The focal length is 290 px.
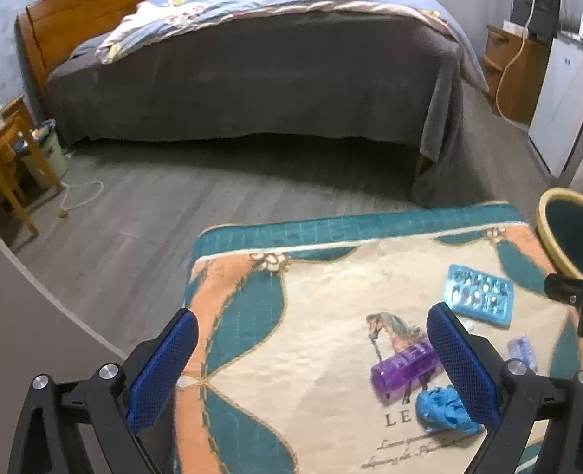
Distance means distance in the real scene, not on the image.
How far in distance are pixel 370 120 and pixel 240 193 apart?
41.8 centimetres

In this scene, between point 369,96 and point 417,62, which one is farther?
point 369,96

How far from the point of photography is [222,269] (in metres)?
0.35

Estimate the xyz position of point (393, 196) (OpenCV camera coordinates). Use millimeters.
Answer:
(287, -115, 767)

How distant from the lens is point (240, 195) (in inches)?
32.15

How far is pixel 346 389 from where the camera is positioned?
250 millimetres

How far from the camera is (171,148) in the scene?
105.7 cm

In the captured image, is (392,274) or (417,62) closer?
(392,274)

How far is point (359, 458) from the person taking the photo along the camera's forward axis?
0.654 ft

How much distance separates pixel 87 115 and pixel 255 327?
1.39 metres

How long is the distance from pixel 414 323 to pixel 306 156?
0.74m

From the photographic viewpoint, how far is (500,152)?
90.6 cm

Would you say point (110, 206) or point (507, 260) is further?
point (110, 206)

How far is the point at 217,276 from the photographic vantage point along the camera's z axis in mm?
344

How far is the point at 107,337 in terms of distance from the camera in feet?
1.78

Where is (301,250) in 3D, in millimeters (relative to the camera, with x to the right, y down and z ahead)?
(12, 17, 360)

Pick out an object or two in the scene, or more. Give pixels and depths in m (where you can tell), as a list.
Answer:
- sachet (521,349): 0.226 m
- bin (582,234)
- blister pack (477,294): 0.287 m
- purple bottle (401,368): 0.231 m
- crumpled blue glove (445,410): 0.197 m
- bench (313,285): 0.332 m

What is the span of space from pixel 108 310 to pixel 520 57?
76.13 inches
